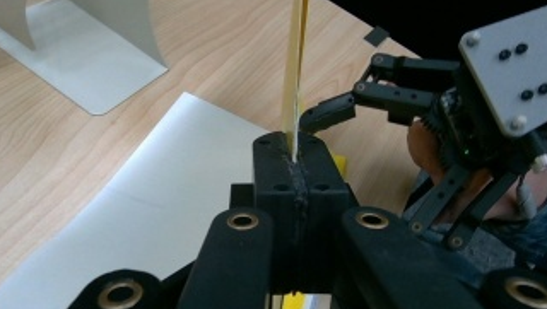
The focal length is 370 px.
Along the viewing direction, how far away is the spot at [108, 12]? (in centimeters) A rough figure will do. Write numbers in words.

thirty-four centimetres

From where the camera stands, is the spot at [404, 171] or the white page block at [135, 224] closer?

the white page block at [135, 224]

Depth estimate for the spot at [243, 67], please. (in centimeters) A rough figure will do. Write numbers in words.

thirty-eight centimetres

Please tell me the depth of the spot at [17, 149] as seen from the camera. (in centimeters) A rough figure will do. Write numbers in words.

twenty-five centimetres

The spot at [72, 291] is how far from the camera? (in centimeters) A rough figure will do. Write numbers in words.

twenty-one centimetres

